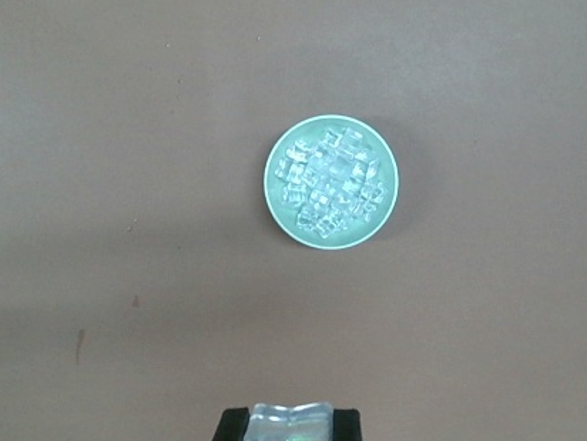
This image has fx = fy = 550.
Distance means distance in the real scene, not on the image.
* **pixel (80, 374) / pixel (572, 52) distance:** 65.7 cm
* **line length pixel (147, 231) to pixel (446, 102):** 35.6 cm
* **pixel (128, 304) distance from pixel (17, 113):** 23.9 cm
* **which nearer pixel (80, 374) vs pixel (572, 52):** Pixel (572, 52)
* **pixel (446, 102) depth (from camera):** 58.0 cm
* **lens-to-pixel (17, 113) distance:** 61.2 cm
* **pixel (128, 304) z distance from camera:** 64.0 cm
